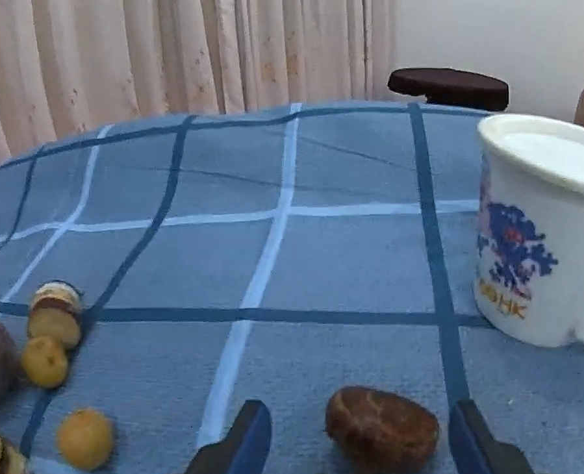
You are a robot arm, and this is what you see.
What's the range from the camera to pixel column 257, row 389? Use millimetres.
I'd say 164 millimetres.
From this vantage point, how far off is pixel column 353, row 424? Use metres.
Approximately 0.12 metres.
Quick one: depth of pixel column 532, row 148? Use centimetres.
15 centimetres or so.
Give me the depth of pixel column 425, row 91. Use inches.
I'd say 70 inches.
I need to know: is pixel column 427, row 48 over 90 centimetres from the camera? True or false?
True
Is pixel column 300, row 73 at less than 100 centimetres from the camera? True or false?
False
